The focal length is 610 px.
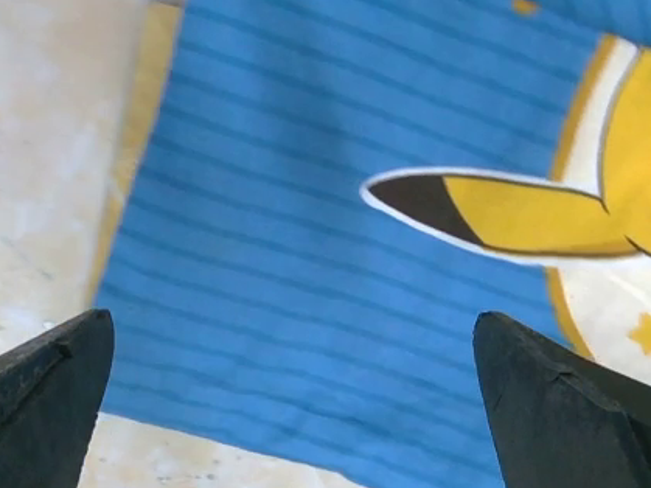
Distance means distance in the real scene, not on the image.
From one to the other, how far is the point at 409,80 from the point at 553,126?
5.4cm

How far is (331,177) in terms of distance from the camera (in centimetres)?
22.1

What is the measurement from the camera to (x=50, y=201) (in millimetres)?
225

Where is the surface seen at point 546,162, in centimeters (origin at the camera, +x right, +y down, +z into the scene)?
(7.9, -2.9, 22.0)

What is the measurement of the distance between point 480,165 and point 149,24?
0.419 ft

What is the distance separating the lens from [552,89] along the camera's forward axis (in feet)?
0.697

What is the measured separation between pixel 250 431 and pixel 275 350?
0.036m

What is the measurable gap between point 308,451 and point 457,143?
0.133m

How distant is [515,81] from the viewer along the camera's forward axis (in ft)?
0.696

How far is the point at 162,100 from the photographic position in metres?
0.207

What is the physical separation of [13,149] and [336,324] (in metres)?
0.136

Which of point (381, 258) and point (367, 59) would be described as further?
point (381, 258)

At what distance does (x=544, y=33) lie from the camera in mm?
207

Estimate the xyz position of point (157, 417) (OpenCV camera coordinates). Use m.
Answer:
(-0.066, 0.068, 0.237)

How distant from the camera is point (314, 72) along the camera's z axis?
0.688 ft

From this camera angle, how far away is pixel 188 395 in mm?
234

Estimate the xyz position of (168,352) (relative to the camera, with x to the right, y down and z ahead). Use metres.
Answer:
(-0.059, 0.041, 0.228)

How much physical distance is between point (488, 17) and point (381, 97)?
44 millimetres

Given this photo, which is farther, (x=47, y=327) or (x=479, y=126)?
(x=47, y=327)

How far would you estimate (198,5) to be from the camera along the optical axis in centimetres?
19.9

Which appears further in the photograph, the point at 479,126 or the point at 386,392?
the point at 386,392
